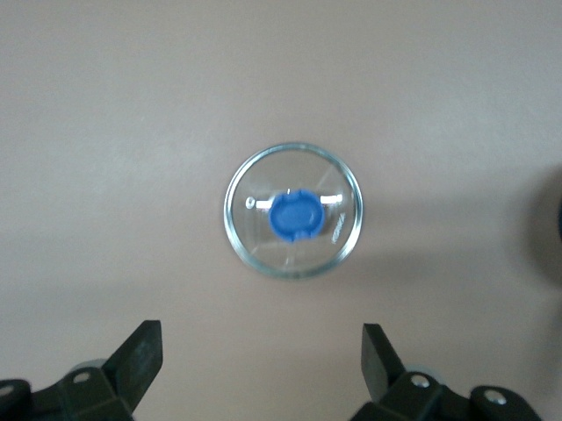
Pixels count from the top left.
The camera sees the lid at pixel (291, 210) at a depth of 14.8 inches.
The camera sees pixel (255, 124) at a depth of 16.6 inches.
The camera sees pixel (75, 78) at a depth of 16.2 inches.
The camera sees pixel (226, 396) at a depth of 17.8 inches.
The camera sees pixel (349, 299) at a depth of 17.4 inches.
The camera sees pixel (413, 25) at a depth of 16.3 inches.
